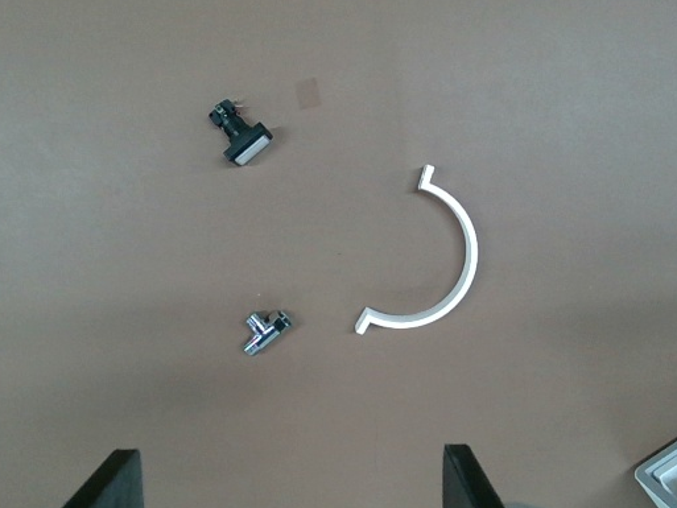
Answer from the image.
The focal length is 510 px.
Query: How far into the scene is the brown counter at pixel (60, 49), counting from the camera?
Result: 542 millimetres
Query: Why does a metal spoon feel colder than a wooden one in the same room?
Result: Metal conducts heat away from your hand faster than wood does.
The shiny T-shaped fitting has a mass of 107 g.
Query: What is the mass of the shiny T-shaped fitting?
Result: The shiny T-shaped fitting has a mass of 107 g.
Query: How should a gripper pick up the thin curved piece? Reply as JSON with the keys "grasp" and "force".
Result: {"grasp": "across the thin strip near the middle of the arc", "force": "gentle"}
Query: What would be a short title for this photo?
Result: Three small parts on brown
Query: How far away from the viewer does the surface at (668, 250) sit?
Result: 561 millimetres
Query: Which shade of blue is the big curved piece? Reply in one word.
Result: White
